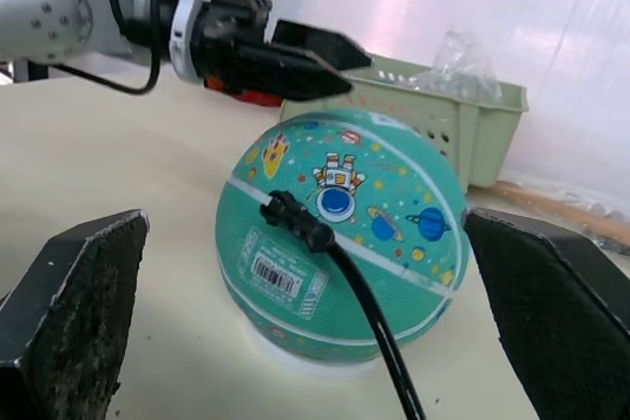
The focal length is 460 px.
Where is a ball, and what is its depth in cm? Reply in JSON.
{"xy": [372, 179], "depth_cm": 26.4}
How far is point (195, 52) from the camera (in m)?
0.29
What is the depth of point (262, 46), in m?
0.26
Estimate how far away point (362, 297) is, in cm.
21.9
